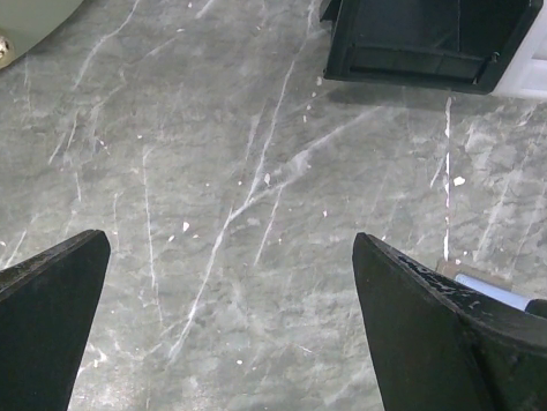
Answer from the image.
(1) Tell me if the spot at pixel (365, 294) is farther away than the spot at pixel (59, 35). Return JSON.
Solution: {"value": false}
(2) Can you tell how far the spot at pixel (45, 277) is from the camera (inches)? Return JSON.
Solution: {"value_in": 4.5}
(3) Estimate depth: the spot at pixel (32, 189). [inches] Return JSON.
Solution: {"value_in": 12.0}
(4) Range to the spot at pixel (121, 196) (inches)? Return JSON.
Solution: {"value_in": 12.3}
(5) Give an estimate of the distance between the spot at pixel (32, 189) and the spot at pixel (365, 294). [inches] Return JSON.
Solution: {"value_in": 10.0}
